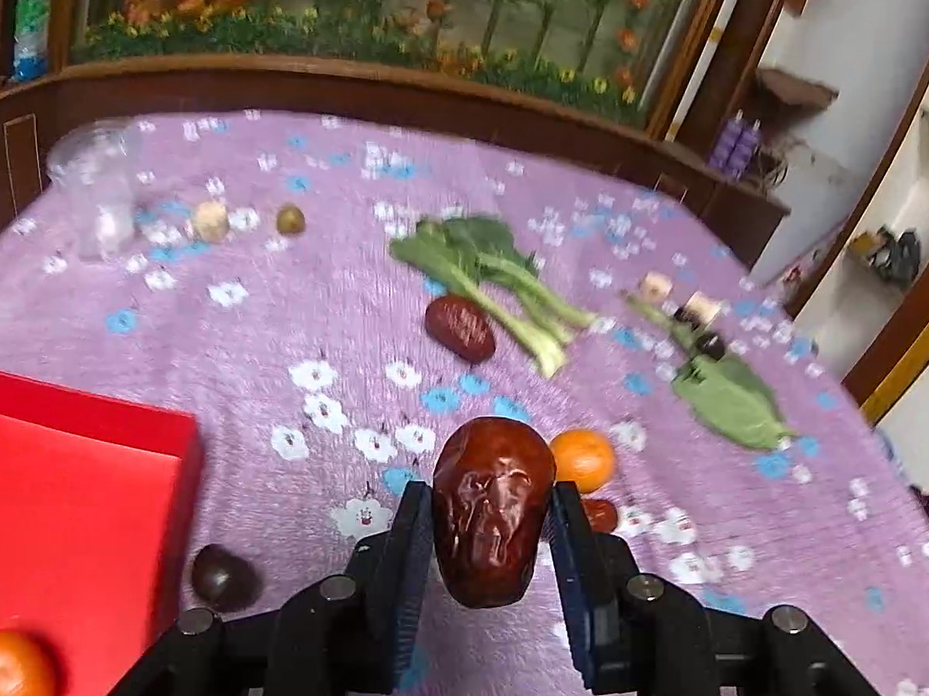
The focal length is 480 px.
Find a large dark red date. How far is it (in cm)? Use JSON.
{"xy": [491, 508], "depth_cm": 10.7}
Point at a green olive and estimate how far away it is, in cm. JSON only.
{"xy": [290, 220], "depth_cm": 34.5}
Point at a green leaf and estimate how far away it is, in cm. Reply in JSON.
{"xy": [729, 399], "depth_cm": 35.1}
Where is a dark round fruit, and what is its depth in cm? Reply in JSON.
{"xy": [225, 576], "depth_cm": 14.9}
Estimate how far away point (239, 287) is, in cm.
29.2
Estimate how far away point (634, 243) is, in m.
0.553
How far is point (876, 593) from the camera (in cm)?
25.2
